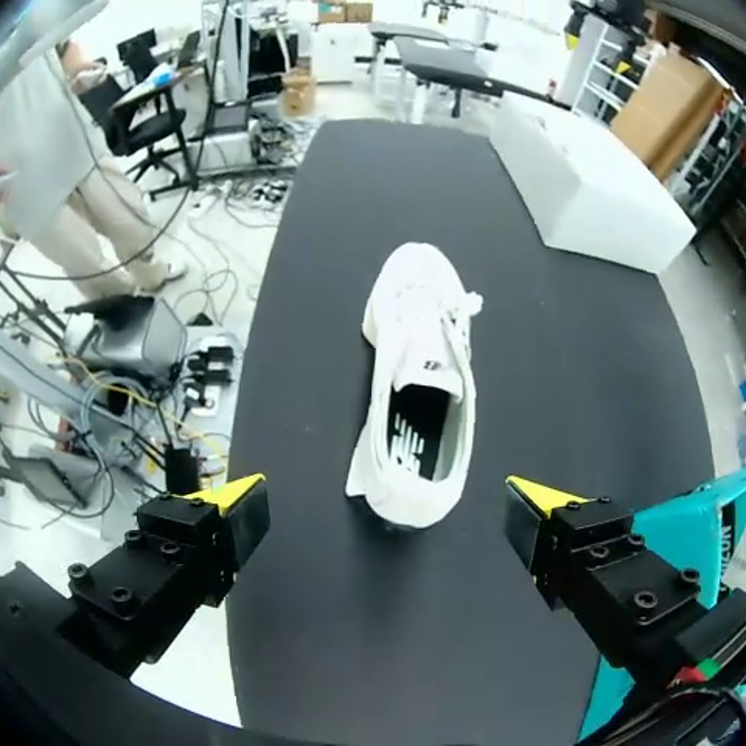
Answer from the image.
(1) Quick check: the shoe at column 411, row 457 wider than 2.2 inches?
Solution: Yes
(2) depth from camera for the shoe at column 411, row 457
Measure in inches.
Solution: 10 inches
